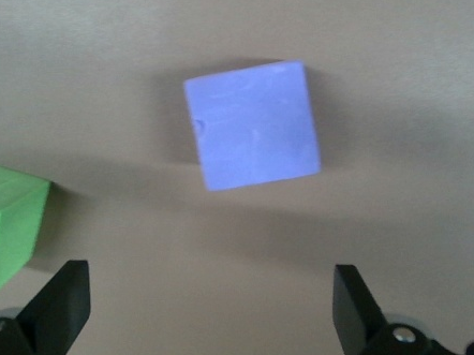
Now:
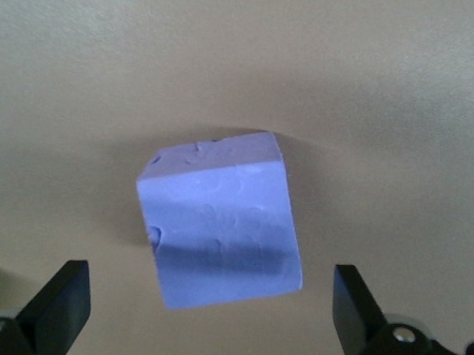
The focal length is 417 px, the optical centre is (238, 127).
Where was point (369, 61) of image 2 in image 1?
[372, 0]
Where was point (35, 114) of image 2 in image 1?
[94, 50]
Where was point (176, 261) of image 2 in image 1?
[216, 148]
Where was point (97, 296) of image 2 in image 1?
[143, 210]
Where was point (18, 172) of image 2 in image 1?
[79, 100]
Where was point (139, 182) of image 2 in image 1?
[186, 82]
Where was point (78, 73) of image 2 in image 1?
[130, 15]
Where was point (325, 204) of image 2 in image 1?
[338, 125]
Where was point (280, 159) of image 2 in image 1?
[299, 61]
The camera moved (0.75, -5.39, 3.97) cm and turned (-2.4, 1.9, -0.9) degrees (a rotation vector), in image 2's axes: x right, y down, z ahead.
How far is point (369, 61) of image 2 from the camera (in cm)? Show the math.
Same point in image 1: (372, 0)
Lens distortion: small
Corrected for the turn = (372, 0) rotated by (2.4, -1.9, 0.9) degrees = (361, -16)
Disparity in y = -16 - 61 = -77 px
Pixels from centre = -16 - 127 = -143 px
Depth = (focal length * move down - pixels from centre * move ahead) / disparity = (417 * (-5.39) - (-143) * 3.97) / (-77) = (-2247.63 - (-567.71)) / (-77) = -1679.92 / (-77) = 21.8 cm
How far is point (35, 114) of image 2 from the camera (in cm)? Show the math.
Same point in image 1: (94, 50)
Lens distortion: small
Corrected for the turn = (94, 50) rotated by (2.4, -1.9, 0.9) degrees = (78, 28)
Disparity in y = 28 - 114 = -86 px
Pixels from centre = 28 - 127 = -99 px
Depth = (focal length * move down - pixels from centre * move ahead) / disparity = (417 * (-5.39) - (-99) * 3.97) / (-86) = (-2247.63 - (-393.03)) / (-86) = -1854.6 / (-86) = 21.6 cm
